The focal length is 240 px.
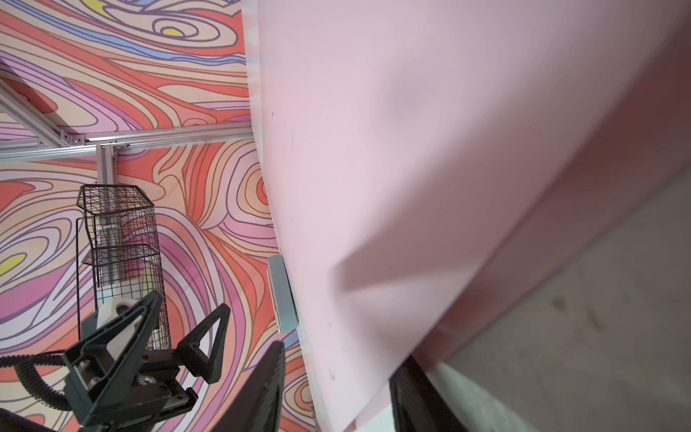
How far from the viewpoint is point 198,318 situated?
58.4 cm

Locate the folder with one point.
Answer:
(411,149)

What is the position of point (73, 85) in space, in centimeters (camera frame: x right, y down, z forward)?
(-53.7, -25.4, 50.1)

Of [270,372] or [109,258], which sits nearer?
[270,372]

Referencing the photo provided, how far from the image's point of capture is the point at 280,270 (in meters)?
0.526

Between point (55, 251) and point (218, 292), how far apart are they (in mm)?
367

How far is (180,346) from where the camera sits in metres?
0.299

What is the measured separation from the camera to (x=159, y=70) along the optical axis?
521mm

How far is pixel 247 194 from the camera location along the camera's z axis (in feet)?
2.291

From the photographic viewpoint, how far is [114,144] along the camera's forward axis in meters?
0.627

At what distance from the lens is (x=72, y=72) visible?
48.0cm

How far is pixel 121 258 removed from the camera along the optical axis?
0.556m

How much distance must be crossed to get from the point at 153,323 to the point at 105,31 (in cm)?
51.9

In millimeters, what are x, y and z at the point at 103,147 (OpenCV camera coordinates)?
(-581, -163, 615)

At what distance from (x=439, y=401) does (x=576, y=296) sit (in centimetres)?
4.1

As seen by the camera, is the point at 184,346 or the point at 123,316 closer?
the point at 123,316

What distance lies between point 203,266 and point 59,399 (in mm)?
411

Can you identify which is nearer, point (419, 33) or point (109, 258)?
point (419, 33)
